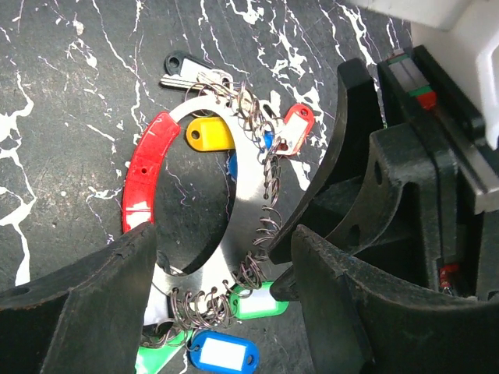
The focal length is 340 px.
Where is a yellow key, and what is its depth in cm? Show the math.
Position in the image: (207, 132)
Edge pixels: (185, 136), (230, 132)
Size in pixels = √((230 − 185)² + (136 − 132)²) = 45 px
Actual size ≈ 3.0 cm
Depth = focal length × actual size ÷ size in pixels = 340 × 3.0 ÷ 45 = 22.7 cm
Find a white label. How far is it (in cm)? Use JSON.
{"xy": [223, 354], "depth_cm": 20.3}
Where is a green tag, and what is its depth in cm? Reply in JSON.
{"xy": [255, 307], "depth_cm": 21.6}
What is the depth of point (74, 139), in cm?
18.8
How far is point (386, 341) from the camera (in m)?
0.061
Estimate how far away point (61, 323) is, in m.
0.065
